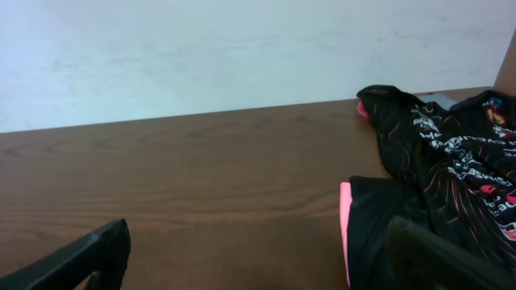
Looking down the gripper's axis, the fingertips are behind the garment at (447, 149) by 26.2 centimeters.
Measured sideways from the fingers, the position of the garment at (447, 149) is 27.0 centimeters right.
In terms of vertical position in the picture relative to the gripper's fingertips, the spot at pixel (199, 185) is further up.
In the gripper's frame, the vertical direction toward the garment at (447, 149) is down.
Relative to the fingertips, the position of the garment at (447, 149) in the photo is higher.
